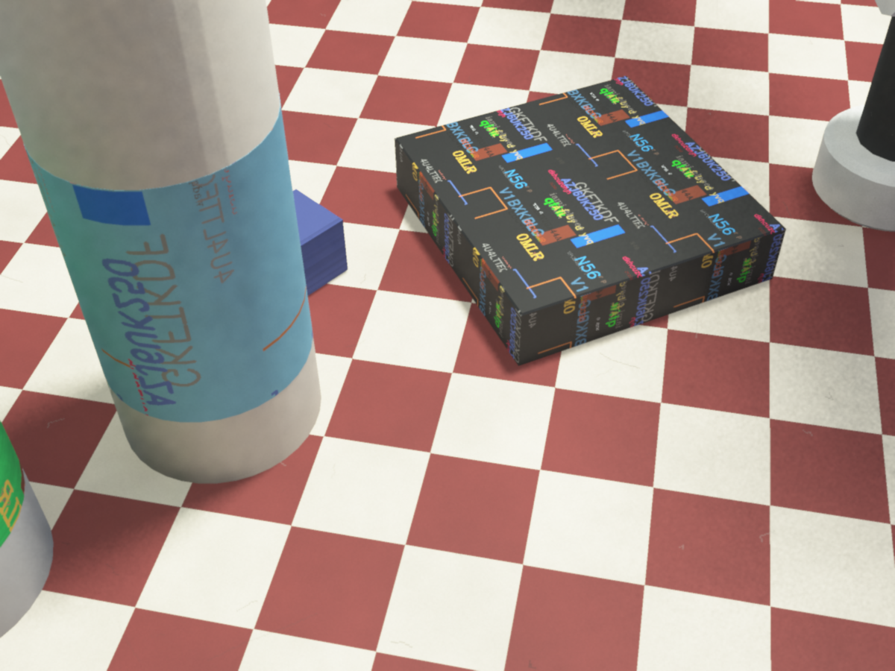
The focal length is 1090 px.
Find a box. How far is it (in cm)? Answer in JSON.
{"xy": [583, 216], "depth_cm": 52.6}
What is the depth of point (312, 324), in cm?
52.4
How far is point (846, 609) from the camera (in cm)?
41.3
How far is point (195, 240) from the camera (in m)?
0.37
